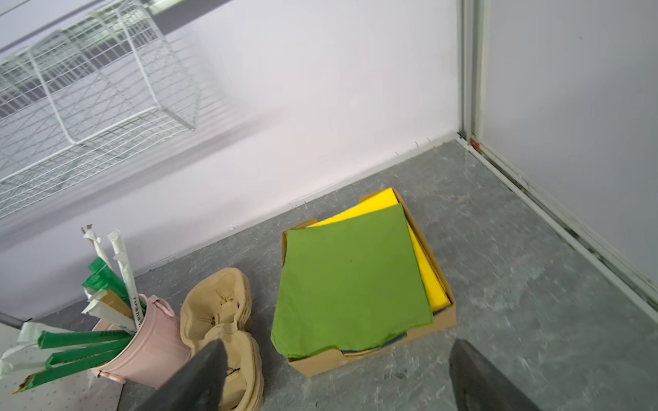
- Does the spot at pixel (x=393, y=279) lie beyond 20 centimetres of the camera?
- Yes
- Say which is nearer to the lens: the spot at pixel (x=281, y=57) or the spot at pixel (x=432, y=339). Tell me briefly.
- The spot at pixel (x=432, y=339), by the look of it.
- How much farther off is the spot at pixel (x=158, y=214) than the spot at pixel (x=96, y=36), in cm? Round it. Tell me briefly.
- Something like 22 centimetres.
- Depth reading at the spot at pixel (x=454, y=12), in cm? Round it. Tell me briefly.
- 44 centimetres from the camera.
